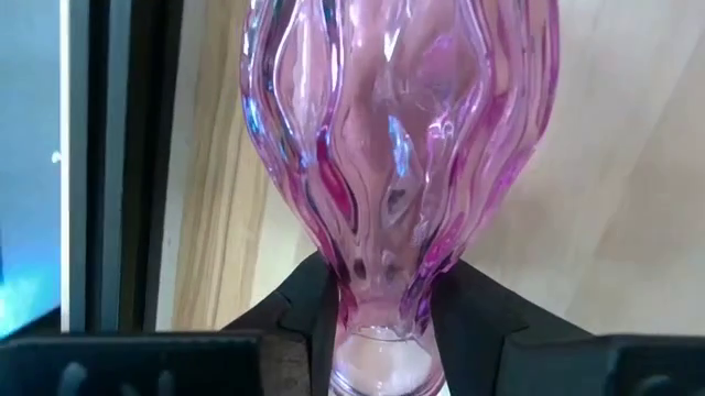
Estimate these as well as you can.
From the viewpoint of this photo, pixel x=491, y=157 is 7.6 centimetres away.
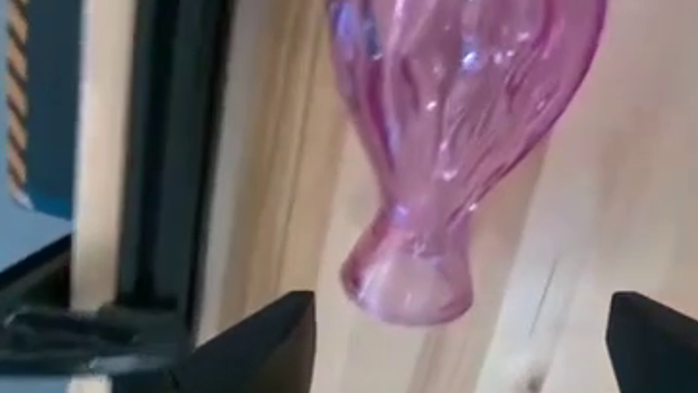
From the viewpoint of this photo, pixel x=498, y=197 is 17.7 centimetres away.
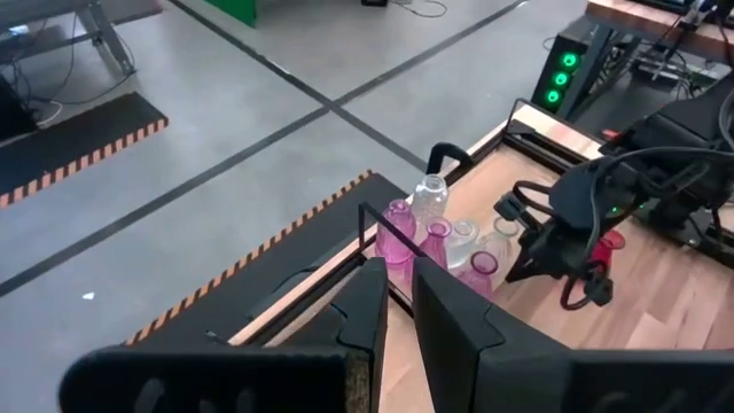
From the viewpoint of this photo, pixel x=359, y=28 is 308.9 centimetres away.
